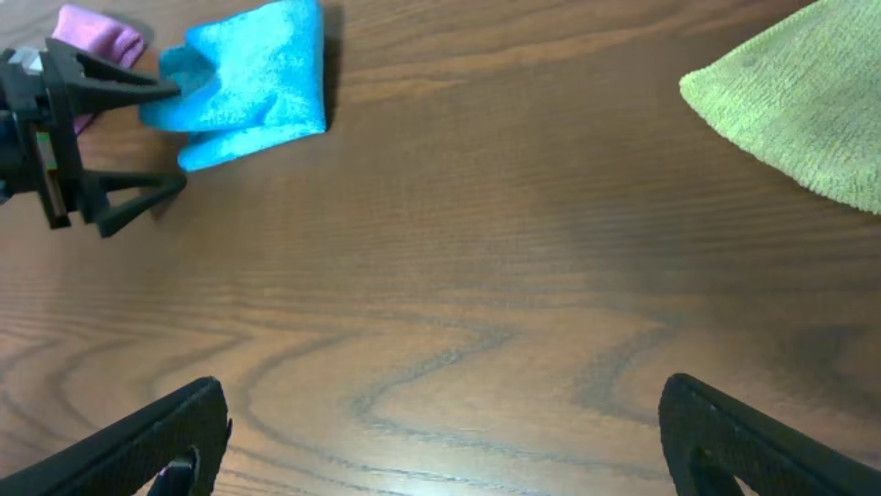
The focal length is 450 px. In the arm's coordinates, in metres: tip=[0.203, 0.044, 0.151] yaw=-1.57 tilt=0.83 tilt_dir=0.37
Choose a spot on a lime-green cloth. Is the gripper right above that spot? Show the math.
Lime-green cloth: pixel (785, 97)
Going straight down, the gripper lands at: (549, 405)
Gap right in the picture ≈ 0.130 m
Gap up in the picture ≈ 0.147 m
Picture right, in the arm's axes = (cos(yaw), sin(yaw)) = (cos(-1.57), sin(-1.57)) = (0.001, -1.000)
Picture up, in the arm's axes = (-sin(yaw), cos(yaw)) = (1.000, 0.001)
Move = gap right × picture right + gap up × picture up = 0.130 × (0.001, -1.000) + 0.147 × (1.000, 0.001) = (0.147, -0.130) m
New position = tip + move = (0.203, 0.044) + (0.147, -0.130) = (0.350, -0.086) m
Distance to move = √(0.147² + (-0.130)²) = 0.196 m
Lined up (within 0.02 m)? 0.196 ≥ 0.02, so no
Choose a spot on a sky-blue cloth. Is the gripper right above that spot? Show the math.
Sky-blue cloth: pixel (242, 68)
Going straight down, the gripper lands at: (549, 405)
Gap right in the picture ≈ -0.212 m
Gap up in the picture ≈ 0.248 m
Picture right, in the arm's axes = (cos(yaw), sin(yaw)) = (cos(-1.57), sin(-1.57)) = (0.001, -1.000)
Picture up, in the arm's axes = (-sin(yaw), cos(yaw)) = (1.000, 0.001)
Move = gap right × picture right + gap up × picture up = -0.212 × (0.001, -1.000) + 0.248 × (1.000, 0.001) = (0.248, 0.212) m
New position = tip + move = (0.203, 0.044) + (0.248, 0.212) = (0.451, 0.256) m
Distance to move = √(0.248² + 0.212²) = 0.326 m
Lined up (within 0.02 m)? 0.326 ≥ 0.02, so no
